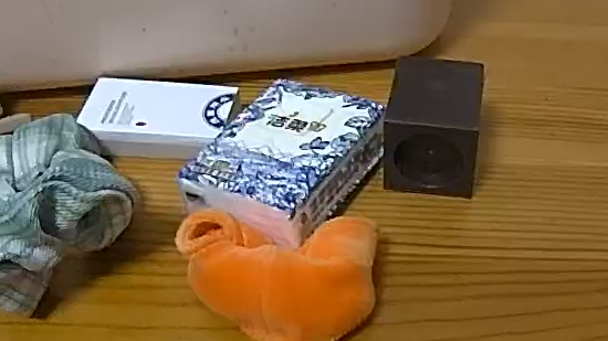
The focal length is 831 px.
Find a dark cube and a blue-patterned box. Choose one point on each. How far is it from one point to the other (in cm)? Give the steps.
Dark cube: pixel (432, 127), depth ≈ 26.4 cm
Blue-patterned box: pixel (281, 152), depth ≈ 26.7 cm
Difference across the image ≈ 4.9 cm
Depth difference = 26.7 − 26.4 = 0.3 cm
Total distance = √(difference across the image² + depth difference²) = √(4.9² + 0.3²) = 4.9 cm
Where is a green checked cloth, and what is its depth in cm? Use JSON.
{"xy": [32, 219], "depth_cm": 22.7}
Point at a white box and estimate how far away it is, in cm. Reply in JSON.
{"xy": [154, 113], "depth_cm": 30.2}
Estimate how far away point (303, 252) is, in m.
0.249
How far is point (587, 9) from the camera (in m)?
0.364
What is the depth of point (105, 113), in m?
0.302
